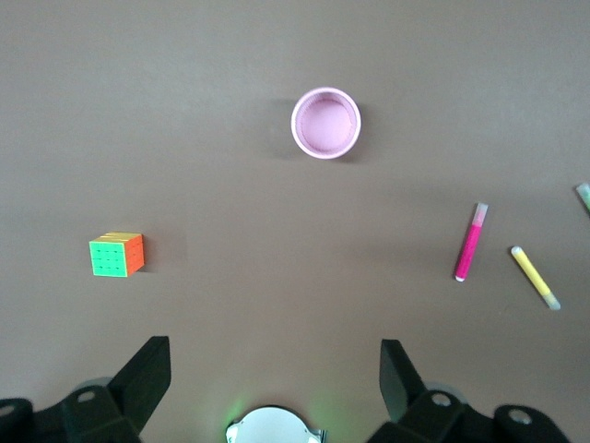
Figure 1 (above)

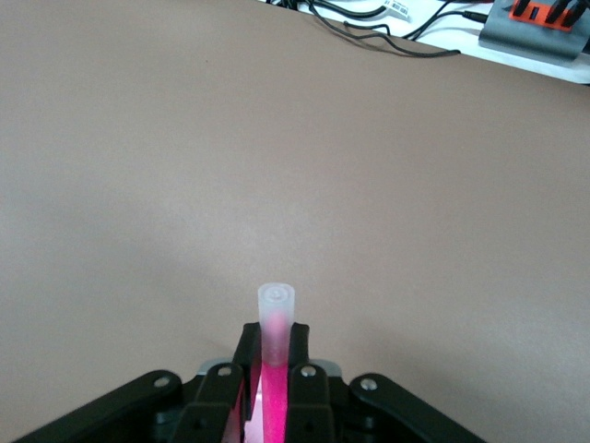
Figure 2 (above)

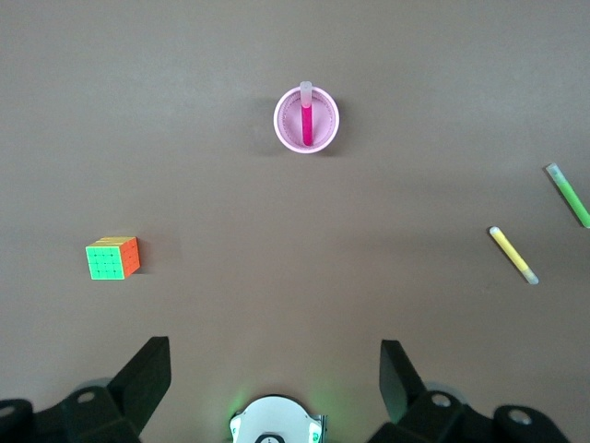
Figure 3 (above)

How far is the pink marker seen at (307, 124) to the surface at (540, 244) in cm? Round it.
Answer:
45
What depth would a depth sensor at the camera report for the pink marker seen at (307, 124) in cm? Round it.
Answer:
53
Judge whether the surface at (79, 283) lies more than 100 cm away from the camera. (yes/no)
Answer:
No
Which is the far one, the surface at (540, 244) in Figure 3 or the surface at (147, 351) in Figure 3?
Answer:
surface at (540, 244) in Figure 3
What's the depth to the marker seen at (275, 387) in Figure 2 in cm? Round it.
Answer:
16
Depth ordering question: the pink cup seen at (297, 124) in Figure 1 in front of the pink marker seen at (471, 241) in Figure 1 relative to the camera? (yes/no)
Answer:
Yes
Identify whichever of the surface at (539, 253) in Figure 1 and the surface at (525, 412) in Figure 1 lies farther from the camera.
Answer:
surface at (539, 253) in Figure 1
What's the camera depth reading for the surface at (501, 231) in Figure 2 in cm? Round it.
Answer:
33
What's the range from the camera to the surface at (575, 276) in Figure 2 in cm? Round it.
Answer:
31
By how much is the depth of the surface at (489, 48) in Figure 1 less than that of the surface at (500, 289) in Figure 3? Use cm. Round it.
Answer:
13
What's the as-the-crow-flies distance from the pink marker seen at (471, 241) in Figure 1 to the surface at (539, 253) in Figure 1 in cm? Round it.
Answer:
12
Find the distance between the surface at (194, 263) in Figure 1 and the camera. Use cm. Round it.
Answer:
64
